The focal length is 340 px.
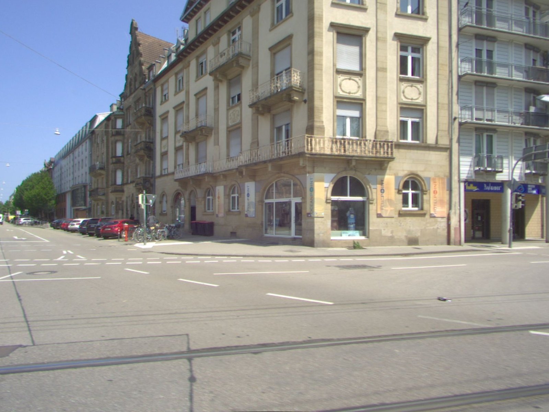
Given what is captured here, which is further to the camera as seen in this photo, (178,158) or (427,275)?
(178,158)

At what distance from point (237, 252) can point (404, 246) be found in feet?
30.9

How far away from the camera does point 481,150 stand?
828 inches

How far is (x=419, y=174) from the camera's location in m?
19.3

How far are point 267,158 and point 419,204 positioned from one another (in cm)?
934

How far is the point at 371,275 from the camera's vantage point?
9677mm

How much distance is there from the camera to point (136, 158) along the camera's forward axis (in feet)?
133

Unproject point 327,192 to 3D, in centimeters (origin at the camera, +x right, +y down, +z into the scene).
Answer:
(279, -67, 1792)

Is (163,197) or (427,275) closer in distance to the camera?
(427,275)

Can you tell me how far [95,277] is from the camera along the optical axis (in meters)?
8.70

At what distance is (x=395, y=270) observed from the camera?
1067 cm

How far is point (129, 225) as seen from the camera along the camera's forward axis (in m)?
25.5

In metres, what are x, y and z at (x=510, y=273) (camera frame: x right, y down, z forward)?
(7.01, 1.92, 10.12)

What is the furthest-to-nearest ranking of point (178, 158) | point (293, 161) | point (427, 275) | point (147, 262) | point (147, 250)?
point (178, 158) → point (293, 161) → point (147, 250) → point (147, 262) → point (427, 275)

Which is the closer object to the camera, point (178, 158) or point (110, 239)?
point (110, 239)

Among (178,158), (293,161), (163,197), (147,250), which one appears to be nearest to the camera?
(147,250)

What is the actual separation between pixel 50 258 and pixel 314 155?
492 inches

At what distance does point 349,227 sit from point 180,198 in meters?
19.1

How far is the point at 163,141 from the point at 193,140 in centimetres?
735

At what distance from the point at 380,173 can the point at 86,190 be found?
59.6 m

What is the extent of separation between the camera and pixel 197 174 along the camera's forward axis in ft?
85.1

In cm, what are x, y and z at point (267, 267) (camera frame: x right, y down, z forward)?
(-23, 198, 1127)

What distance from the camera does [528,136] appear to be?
22.1 meters
